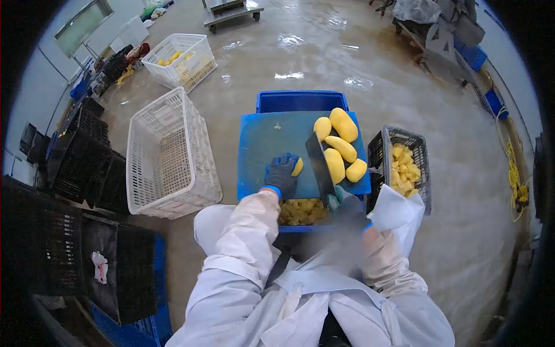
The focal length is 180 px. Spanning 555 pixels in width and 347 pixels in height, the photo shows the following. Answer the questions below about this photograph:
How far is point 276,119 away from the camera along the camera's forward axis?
0.647 meters

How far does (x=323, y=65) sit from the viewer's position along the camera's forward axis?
3.503 feet

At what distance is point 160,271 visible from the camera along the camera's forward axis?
2.336 ft

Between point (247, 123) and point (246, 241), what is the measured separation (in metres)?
0.471

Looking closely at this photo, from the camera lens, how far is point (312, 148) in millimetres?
498

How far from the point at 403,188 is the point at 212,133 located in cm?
112.3

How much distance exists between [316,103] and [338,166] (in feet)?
0.998

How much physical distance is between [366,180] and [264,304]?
0.495 m

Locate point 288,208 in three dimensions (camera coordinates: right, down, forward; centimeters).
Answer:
(4.5, 13.0, 73.0)

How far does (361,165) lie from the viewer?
0.552 m

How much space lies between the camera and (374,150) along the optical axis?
82.4cm

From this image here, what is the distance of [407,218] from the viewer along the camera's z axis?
36.7 centimetres

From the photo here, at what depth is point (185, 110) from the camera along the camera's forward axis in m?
0.684

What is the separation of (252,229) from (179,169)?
32.24 inches

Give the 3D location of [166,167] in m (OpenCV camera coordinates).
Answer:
(-0.683, -0.060, 0.937)

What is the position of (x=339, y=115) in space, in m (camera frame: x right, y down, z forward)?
(0.222, -0.222, 0.587)

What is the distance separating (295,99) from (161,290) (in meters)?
1.220

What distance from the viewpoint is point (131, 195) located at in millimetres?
603
